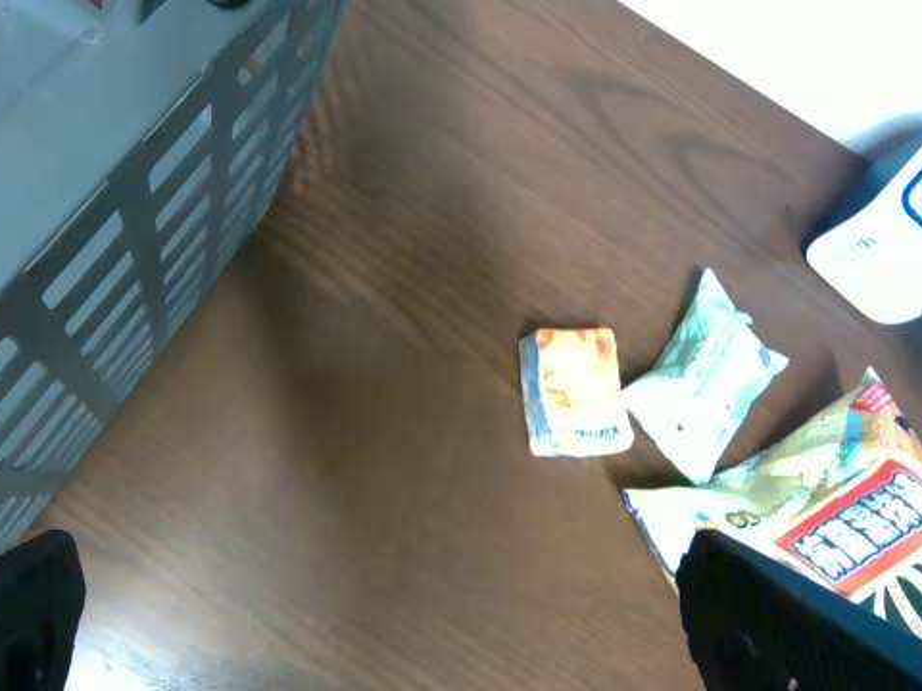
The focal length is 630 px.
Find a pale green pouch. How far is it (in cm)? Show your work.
Location: (692, 396)
Edge pixels: (658, 446), (747, 314)
Size in pixels = sqrt((747 - 658)^2 + (446 - 314)^2) = 159 px
Real size: about 10.3 cm
Depth = focal length * real size / size in pixels = 630 * 10.3 / 159 = 40.8 cm
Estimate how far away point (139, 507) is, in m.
0.321
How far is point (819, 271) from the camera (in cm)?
46.4
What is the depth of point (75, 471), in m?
0.318
